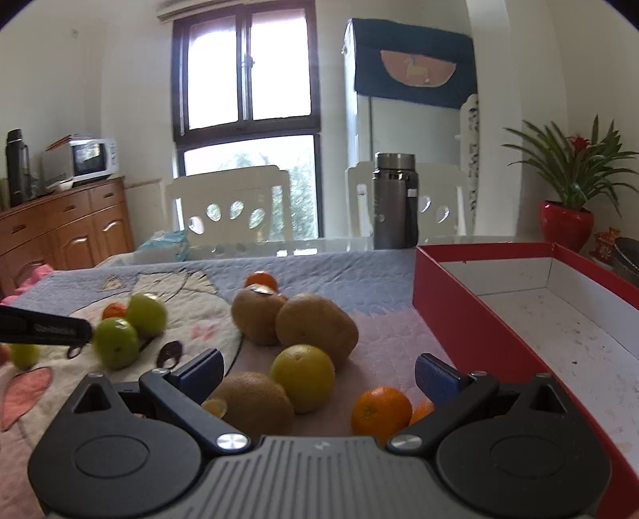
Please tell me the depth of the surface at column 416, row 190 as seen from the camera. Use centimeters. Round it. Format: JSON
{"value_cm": 45}
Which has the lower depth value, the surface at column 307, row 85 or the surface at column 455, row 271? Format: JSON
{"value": "surface at column 455, row 271"}
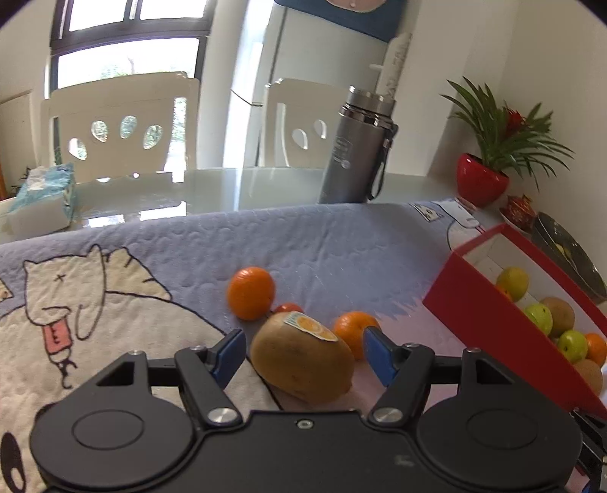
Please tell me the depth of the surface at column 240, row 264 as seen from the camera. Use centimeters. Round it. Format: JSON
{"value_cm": 25}
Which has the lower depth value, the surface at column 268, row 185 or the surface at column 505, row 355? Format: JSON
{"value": "surface at column 505, row 355"}
